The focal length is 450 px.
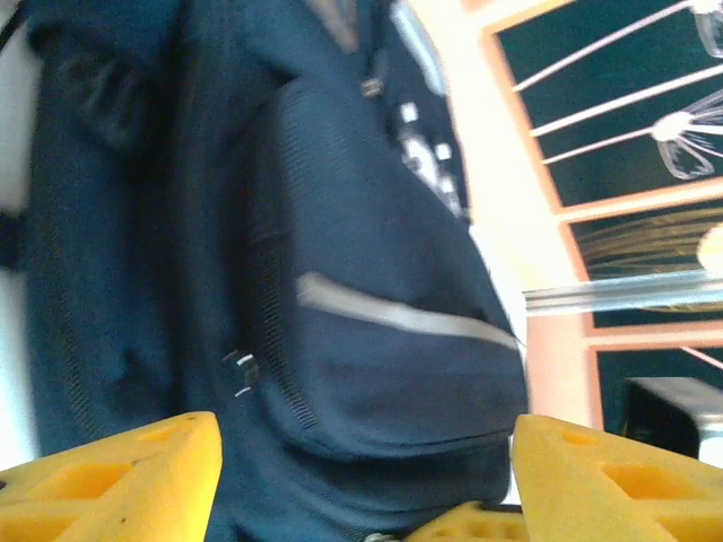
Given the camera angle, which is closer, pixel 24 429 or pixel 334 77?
pixel 24 429

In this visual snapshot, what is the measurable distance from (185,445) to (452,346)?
0.162m

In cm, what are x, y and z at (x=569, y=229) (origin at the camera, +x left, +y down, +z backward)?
(-32.4, -6.8, -68.4)

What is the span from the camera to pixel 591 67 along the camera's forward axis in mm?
436

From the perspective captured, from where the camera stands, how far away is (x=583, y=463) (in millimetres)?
69

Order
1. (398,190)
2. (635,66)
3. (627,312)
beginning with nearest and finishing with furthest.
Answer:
(398,190), (635,66), (627,312)

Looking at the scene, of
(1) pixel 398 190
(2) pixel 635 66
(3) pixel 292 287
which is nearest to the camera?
(3) pixel 292 287

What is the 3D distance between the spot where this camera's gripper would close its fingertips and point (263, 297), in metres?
0.073

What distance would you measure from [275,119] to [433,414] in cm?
13.6

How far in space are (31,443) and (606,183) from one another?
638 mm

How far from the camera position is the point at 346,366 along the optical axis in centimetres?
15.8

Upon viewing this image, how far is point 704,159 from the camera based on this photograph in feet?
1.727

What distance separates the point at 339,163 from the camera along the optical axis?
186 millimetres

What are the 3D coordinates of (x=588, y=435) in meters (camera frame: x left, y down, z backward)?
(-0.041, 0.029, -0.080)

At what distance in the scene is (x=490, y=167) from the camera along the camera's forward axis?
0.575m

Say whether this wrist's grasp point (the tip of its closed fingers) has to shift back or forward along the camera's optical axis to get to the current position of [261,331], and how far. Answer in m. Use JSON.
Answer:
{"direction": "forward", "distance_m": 0.057}

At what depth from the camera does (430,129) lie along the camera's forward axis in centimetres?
37.9

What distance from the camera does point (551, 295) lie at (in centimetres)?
86.4

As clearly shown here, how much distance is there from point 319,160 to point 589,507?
0.146m

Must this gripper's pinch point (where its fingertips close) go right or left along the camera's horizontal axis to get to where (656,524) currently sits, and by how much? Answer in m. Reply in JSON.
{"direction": "right", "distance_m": 0.036}

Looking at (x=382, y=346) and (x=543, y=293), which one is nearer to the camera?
(x=382, y=346)

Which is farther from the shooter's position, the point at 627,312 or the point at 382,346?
the point at 627,312

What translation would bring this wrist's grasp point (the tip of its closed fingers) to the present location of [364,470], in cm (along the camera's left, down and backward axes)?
(0.0, 3.8, -6.9)

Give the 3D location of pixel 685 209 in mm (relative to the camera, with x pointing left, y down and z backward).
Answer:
(-449, -89, -609)

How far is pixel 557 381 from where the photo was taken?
0.817 meters

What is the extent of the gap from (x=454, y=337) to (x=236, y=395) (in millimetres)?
118

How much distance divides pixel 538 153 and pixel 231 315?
50.1cm
